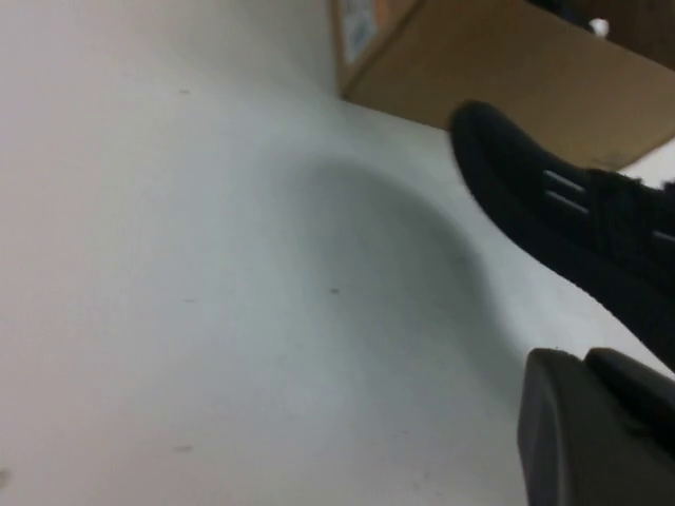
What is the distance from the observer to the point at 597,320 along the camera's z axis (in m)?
0.500

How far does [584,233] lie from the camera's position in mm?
347

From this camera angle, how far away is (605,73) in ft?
1.613

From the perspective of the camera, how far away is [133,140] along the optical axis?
0.369 metres

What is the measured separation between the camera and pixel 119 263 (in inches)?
13.02

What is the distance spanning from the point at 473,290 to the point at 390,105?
15.4cm

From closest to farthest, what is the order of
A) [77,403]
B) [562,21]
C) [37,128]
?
[77,403], [37,128], [562,21]

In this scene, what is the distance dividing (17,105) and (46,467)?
19.1 centimetres

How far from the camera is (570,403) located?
9.0 centimetres

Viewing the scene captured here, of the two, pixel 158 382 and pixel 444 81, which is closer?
pixel 158 382

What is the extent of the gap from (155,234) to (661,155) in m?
0.559

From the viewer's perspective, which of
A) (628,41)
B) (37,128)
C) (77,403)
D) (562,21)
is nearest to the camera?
(77,403)

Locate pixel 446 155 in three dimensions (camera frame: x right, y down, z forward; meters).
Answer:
(0.089, -0.088, 0.504)

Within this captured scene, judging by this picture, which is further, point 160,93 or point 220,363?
point 160,93

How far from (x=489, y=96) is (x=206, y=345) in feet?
0.981

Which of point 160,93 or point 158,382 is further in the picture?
point 160,93

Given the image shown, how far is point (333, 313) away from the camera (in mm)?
381

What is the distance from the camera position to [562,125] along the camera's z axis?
1.798 feet

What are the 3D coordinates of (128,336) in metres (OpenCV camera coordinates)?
(-0.101, 0.034, 0.315)

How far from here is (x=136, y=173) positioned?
1.183 ft

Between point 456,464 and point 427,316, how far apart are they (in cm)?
9.3

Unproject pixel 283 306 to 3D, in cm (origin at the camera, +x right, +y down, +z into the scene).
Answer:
(-2.9, 2.2, 36.6)

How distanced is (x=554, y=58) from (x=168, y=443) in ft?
1.210
